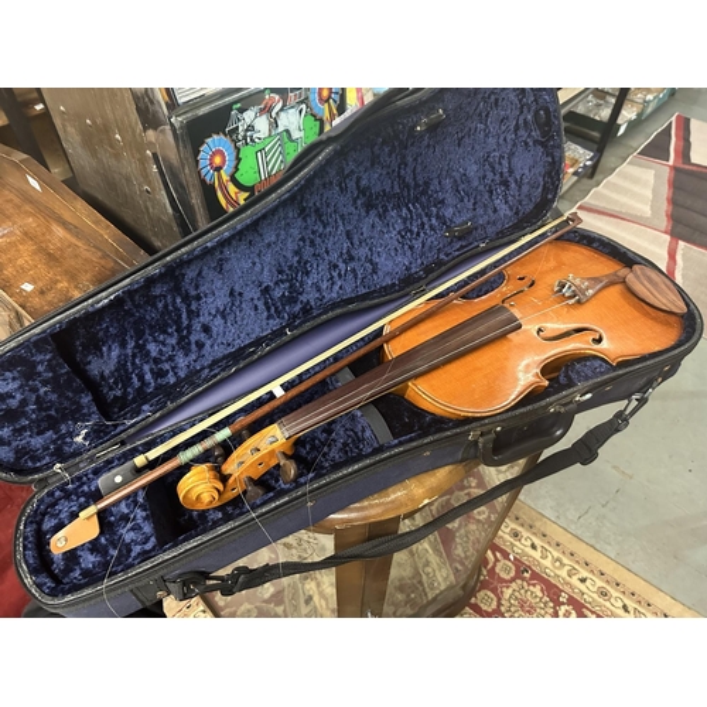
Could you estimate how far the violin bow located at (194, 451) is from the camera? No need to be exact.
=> 67 cm
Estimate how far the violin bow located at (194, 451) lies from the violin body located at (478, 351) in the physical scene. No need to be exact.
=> 32 cm
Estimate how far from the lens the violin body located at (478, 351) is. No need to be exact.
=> 77 cm
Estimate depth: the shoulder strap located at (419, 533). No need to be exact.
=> 69 cm
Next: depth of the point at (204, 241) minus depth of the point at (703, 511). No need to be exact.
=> -32 cm
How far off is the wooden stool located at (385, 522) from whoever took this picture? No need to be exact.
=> 71 cm
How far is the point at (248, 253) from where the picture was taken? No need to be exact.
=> 77 cm
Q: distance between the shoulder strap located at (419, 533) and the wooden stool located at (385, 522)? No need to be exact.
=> 4 cm
